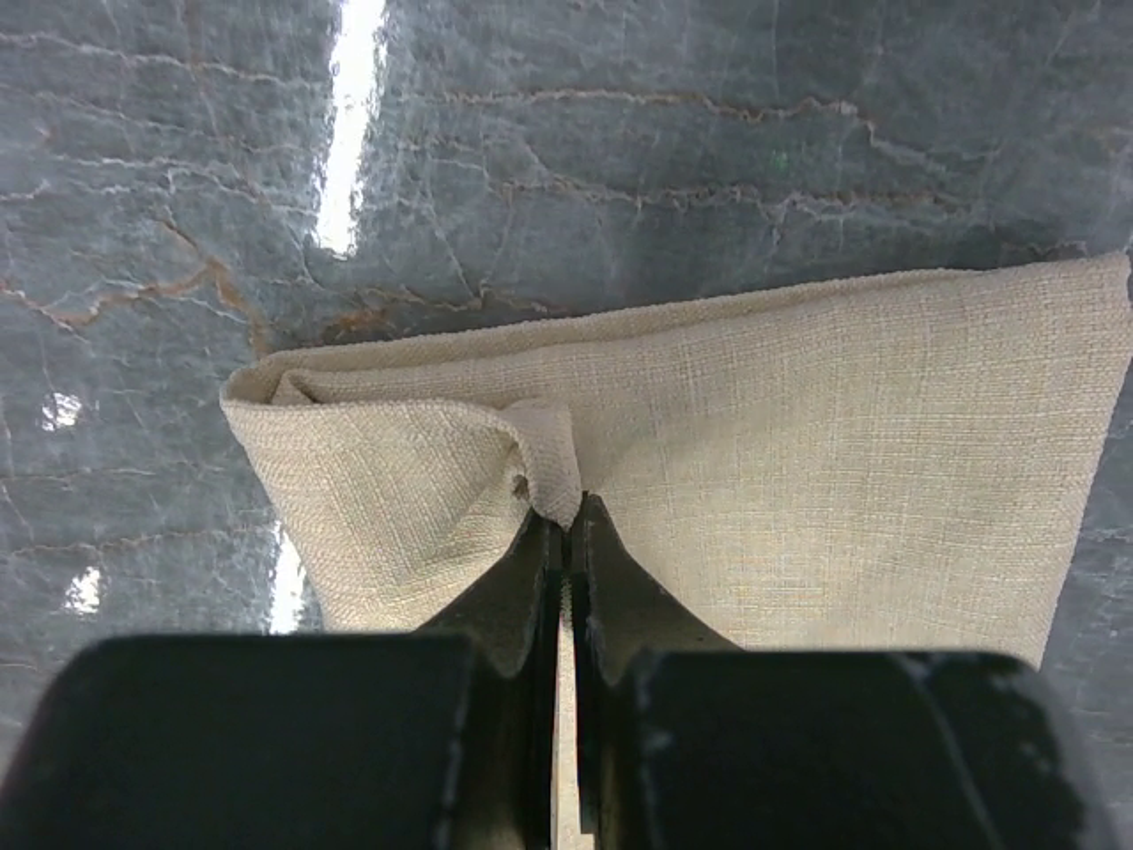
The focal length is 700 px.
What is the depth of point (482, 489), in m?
0.146
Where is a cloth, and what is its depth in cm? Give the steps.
Location: (840, 461)
Edge pixels: (285, 524), (1097, 457)
Size in pixels = sqrt((1097 - 285)**2 + (524 - 457)**2) = 815 px
Actual size ~ 17.4 cm
Distance = focal length * actual size / size in pixels = 700 * 17.4 / 815 = 14.9 cm
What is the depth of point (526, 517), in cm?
13.5
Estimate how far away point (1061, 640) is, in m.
0.188
